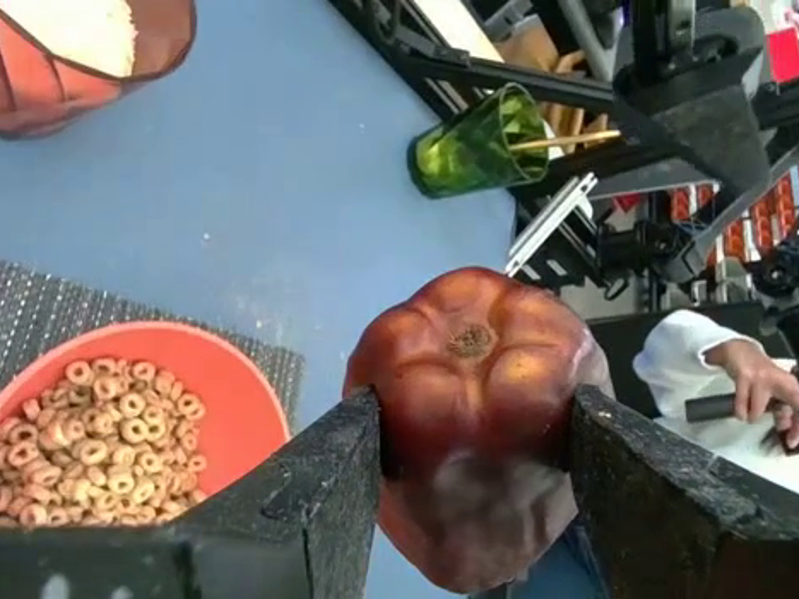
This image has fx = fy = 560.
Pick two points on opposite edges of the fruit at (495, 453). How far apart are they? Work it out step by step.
Real size ≈ 5.9 cm
Edge pixels: (444, 274), (528, 567)
Size in pixels = √((528 − 444)² + (567 − 274)²) = 305 px
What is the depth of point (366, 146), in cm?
48.9
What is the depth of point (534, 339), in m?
0.100
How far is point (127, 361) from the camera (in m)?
0.284
